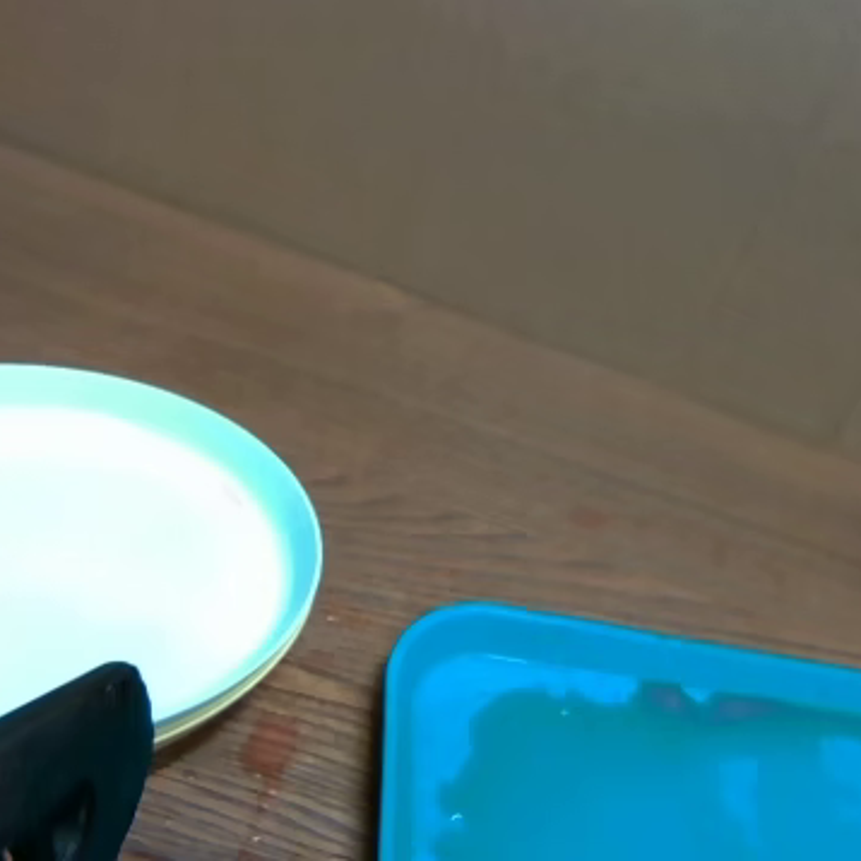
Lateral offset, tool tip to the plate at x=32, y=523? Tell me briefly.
It's 7.3 inches left.
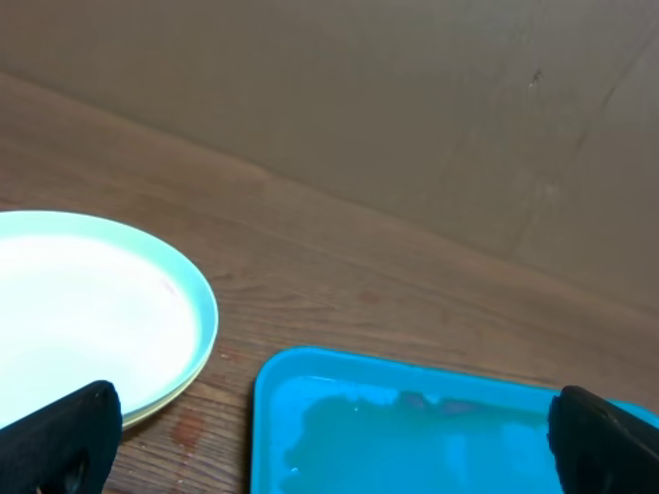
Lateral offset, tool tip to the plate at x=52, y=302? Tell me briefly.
It's 7.3 inches left.
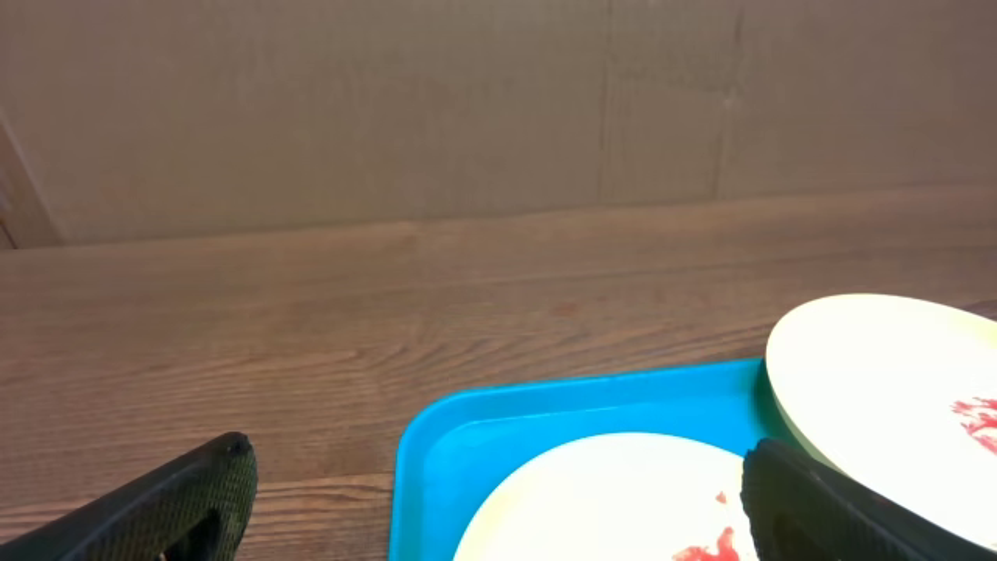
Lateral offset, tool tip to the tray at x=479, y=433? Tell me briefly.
It's 0.5 inches left.
